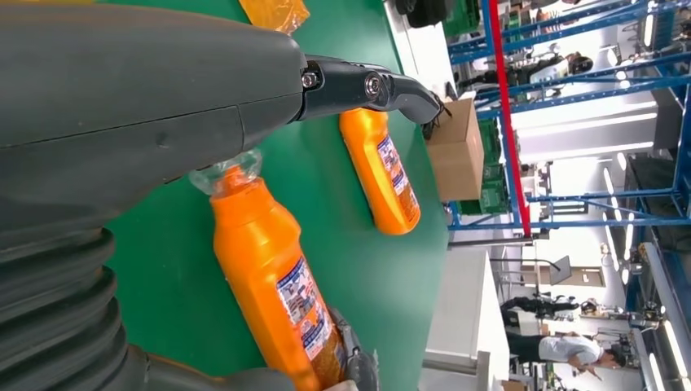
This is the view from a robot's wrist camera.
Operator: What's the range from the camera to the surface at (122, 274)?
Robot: 10.7 in.
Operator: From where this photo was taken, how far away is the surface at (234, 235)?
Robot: 12.2 in.
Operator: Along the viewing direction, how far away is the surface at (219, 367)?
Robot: 13.6 in.
